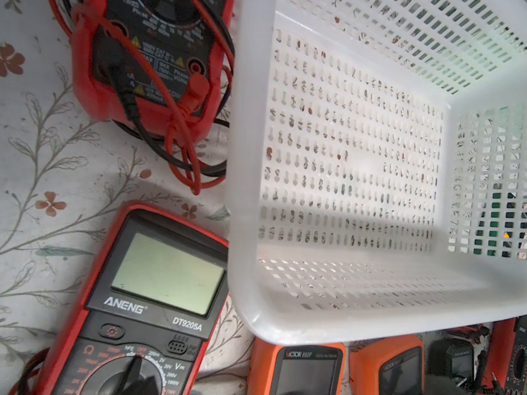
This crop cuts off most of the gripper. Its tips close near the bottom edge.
Q: Gripper-to-white perforated basket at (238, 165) alignment offset, please.
(a) right: 22 mm, then up: 55 mm
(b) right: 22 mm, then down: 55 mm
(c) left: 22 mm, then up: 55 mm
(d) left: 22 mm, then down: 55 mm
A: (c) left: 22 mm, then up: 55 mm
Q: Current distance from fingertips to the red multimeter?
(a) 34 mm
(b) 121 mm
(c) 64 mm
A: (b) 121 mm
